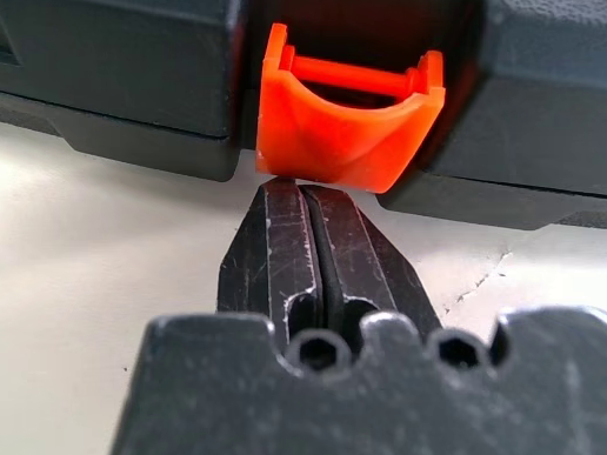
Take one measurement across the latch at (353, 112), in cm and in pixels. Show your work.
Physical size ~ 2.6 cm
Edge pixels: (259, 96), (431, 126)
Apparent size = sqrt((431 - 259)**2 + (126 - 96)**2) = 175 px
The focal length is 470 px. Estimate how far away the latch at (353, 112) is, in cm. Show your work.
Distance from the camera = focal length * physical size / apparent size = 470 * 2.6 / 175 = 7.0 cm
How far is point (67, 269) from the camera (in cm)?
10.3
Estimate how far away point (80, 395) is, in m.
0.09
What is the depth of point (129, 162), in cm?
11.0
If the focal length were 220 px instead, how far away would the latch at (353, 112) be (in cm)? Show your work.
Distance from the camera = focal length * physical size / apparent size = 220 * 2.6 / 175 = 3.3 cm
